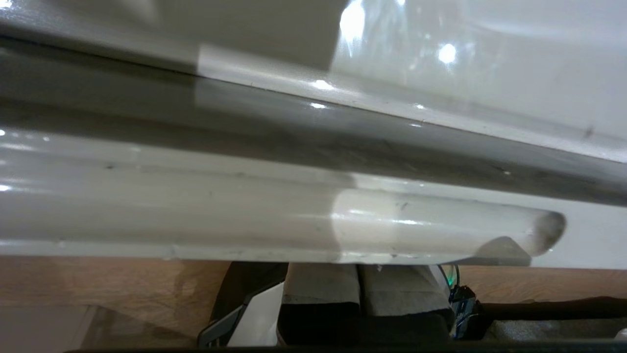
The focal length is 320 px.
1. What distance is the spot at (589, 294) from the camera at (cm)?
Depth: 133 cm.
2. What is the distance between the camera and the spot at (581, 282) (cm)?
128 cm from the camera.
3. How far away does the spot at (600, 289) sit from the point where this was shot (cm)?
133 cm or so.
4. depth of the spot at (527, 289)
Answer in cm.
120 cm.
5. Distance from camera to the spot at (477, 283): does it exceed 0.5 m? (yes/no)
Yes.
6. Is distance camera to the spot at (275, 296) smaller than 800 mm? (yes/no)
Yes.
